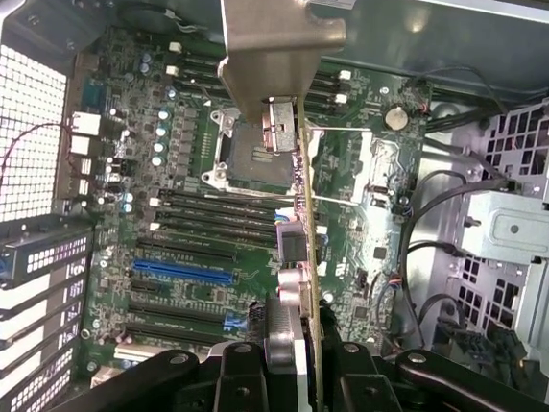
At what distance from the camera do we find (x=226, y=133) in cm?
33.7

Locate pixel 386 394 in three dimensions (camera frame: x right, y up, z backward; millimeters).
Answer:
(25, -43, -85)

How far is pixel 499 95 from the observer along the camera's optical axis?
0.337m

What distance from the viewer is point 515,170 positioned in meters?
0.304

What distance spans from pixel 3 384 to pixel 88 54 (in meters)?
0.254

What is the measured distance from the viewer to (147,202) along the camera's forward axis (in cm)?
34.3

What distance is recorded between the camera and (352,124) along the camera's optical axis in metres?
0.339

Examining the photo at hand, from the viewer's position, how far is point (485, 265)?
1.072 ft

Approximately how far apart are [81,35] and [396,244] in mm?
307

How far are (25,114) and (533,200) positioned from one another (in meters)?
0.360

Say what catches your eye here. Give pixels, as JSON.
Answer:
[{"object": "gpu", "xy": [305, 248]}]

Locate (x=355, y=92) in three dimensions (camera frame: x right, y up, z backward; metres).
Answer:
(0.072, 0.101, -0.336)

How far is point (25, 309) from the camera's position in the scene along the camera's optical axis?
0.853 feet

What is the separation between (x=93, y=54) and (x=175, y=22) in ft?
0.245

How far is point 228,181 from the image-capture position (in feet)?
1.118

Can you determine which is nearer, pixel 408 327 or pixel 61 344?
pixel 61 344

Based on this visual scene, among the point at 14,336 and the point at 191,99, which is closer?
the point at 14,336

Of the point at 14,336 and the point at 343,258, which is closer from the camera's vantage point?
the point at 14,336
